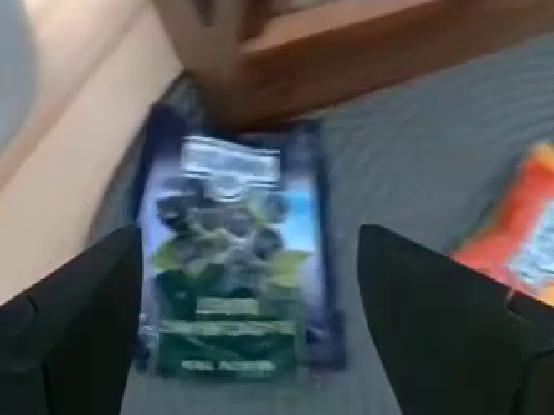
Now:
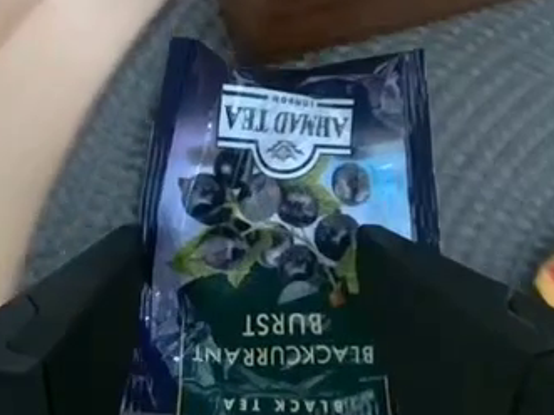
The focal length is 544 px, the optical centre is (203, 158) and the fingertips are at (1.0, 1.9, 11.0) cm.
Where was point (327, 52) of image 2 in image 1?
[275, 123]
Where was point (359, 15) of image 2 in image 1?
[294, 98]
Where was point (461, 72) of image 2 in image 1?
[375, 131]
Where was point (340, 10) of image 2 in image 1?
[281, 96]
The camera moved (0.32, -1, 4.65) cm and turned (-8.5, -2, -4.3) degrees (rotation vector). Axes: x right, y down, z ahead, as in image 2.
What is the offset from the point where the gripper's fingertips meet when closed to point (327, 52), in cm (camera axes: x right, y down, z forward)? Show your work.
Match in image 1: (275, 123)
Lens distortion: small
With the camera's turn undone = (275, 123) rotated by (8.5, 2, 4.3) degrees = (302, 47)
Shift in x = 302 - 327 = -25 px
Pixels from centre = 302 - 203 = 99 px
Depth = (focal length · move right - pixels from centre · move ahead) / shift = (544 · 0.32 - 99 · 4.65) / (-25) = (174.08 - 460.35) / (-25) = -286.27 / (-25) = 11.5 cm
Right of the camera = (x - centre x) · depth / focal length = (327 - 203) · 11.5 / 544 = 2.6 cm
Down from the camera = (y - centre y) · depth / focal length = (52 - 158) · 11.5 / 544 = -2.2 cm
From the fingertips = (right, down, depth) - fingertips = (2.6, -2.2, 11.5) - (1.0, 1.9, 11.0) = (1.6, -4.1, 0.5) cm
Between the fingers? no
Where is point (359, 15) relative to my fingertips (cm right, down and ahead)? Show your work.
Match in image 1: (294, 98)
Lens distortion: small
With the camera's turn undone = (294, 98) rotated by (8.5, 2, 4.3) degrees = (324, 22)
Shift in x = 324 - 359 = -35 px
Pixels from centre = 324 - 203 = 121 px
Depth = (focal length · move right - pixels from centre · move ahead) / shift = (544 · 0.32 - 121 · 4.65) / (-35) = (174.08 - 562.65) / (-35) = -388.57 / (-35) = 11.1 cm
Right of the camera = (x - centre x) · depth / focal length = (359 - 203) · 11.1 / 544 = 3.2 cm
Down from the camera = (y - centre y) · depth / focal length = (15 - 158) · 11.1 / 544 = -2.9 cm
From the fingertips = (right, down, depth) - fingertips = (3.2, -2.9, 11.1) - (1.0, 1.9, 11.0) = (2.2, -4.8, 0.1) cm
Between the fingers? no
